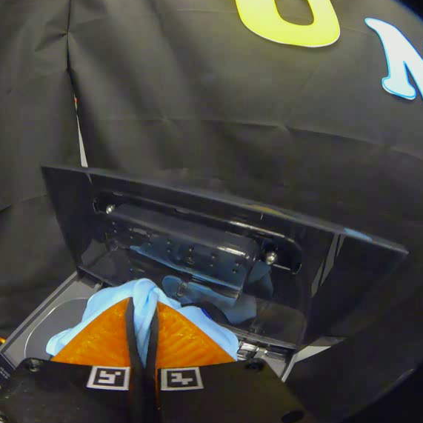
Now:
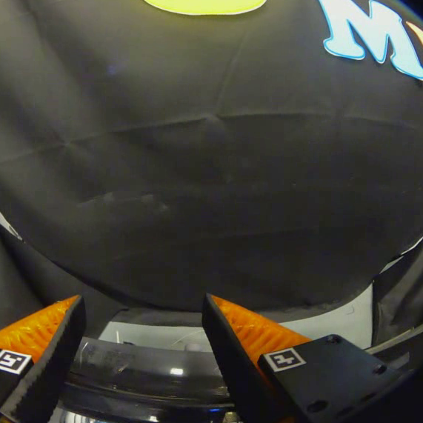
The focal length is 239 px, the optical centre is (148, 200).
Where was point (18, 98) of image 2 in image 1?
[137, 76]
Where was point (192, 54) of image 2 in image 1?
[275, 74]
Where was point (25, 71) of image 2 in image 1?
[147, 57]
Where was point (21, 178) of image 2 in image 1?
[118, 138]
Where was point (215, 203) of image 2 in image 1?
[268, 199]
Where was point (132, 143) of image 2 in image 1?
[216, 132]
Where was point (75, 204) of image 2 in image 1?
[155, 171]
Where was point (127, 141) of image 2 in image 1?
[213, 129]
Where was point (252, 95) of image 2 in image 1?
[315, 115]
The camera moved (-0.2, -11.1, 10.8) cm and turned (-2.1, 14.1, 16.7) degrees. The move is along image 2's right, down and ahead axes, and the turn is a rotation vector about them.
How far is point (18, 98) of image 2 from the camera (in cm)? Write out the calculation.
In image 1: (137, 76)
Lens distortion: too large to triangulate
Estimated depth ≈ 39.2 cm
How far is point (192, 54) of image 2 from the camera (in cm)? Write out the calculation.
In image 1: (275, 74)
Lens distortion: too large to triangulate
Estimated depth ≈ 37.6 cm
